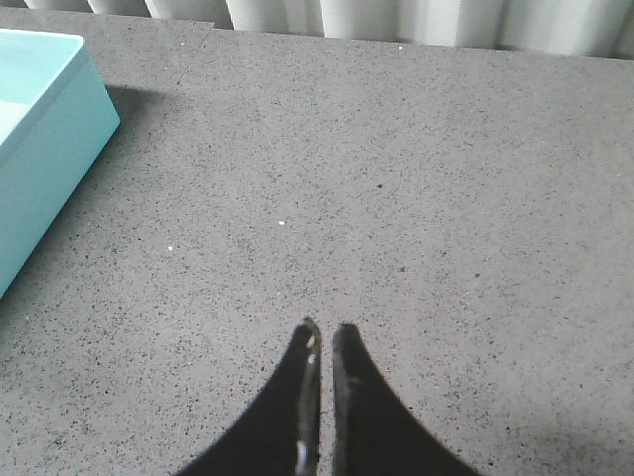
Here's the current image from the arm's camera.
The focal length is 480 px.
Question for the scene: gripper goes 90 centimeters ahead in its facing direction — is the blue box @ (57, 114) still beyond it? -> No
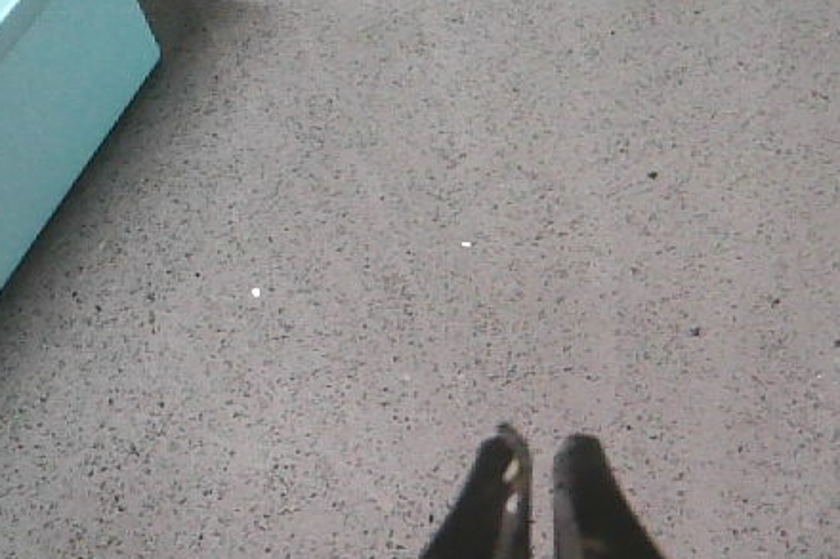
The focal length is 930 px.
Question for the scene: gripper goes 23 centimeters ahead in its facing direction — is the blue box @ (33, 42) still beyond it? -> Yes
